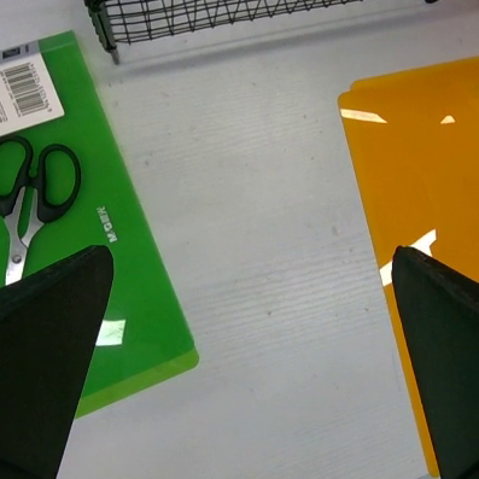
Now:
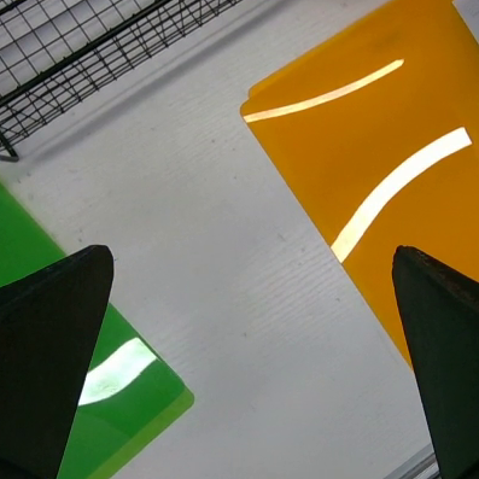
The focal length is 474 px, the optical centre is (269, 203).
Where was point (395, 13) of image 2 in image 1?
out of view
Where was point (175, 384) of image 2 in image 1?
[185, 340]
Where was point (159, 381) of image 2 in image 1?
[171, 334]
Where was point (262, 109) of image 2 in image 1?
[357, 107]
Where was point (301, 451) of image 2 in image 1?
[281, 450]
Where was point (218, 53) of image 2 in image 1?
[337, 39]
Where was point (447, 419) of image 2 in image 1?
on the gripper
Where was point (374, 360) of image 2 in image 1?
[380, 381]
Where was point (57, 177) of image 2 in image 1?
[147, 95]
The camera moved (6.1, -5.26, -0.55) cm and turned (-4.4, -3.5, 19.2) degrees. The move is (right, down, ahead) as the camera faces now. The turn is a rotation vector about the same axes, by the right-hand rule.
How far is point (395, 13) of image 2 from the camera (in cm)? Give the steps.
In image 1: out of view, so can't triangulate
Depth by eye ≈ 35.9 cm
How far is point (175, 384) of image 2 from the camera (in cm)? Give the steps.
In image 1: (185, 340)
Lens distortion: small
With the camera's turn undone = (185, 340) rotated by (4.4, 3.5, -19.2) degrees = (258, 316)
Shift in x = 258 − 175 = 83 px
Pixels from centre = 258 − 269 = -11 px
Depth = (focal length × move right − pixels from centre × move ahead) ÷ shift = (474 × 6.1 − (-11) × (-0.55)) ÷ 83 = (2891.4 − 6.05) ÷ 83 = 2885.35 ÷ 83 = 34.8 cm
